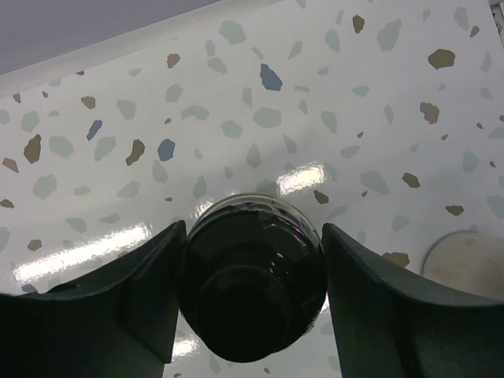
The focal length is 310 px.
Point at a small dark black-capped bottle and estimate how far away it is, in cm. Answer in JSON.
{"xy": [253, 287], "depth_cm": 9.4}
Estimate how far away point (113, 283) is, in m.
0.077
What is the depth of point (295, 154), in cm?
22.0
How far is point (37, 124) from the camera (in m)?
0.218
